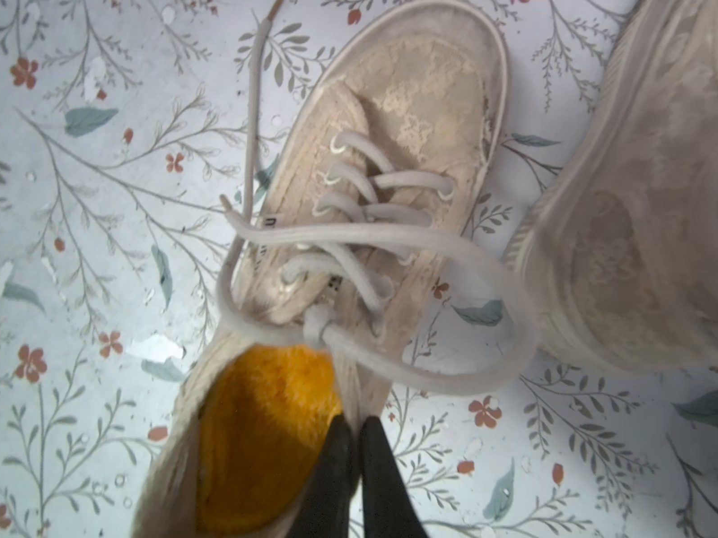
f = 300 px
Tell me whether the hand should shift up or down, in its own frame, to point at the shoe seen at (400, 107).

It's up.

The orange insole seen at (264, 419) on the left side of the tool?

Yep

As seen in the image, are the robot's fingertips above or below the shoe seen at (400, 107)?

The robot's fingertips appear below the shoe seen at (400, 107) in the image.

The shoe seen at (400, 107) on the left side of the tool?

Nope

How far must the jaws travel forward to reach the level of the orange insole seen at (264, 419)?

Looks like 10 mm.

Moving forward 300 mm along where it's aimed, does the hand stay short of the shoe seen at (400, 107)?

Nope

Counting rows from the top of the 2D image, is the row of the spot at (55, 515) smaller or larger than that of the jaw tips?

The row number is larger for the spot at (55, 515).

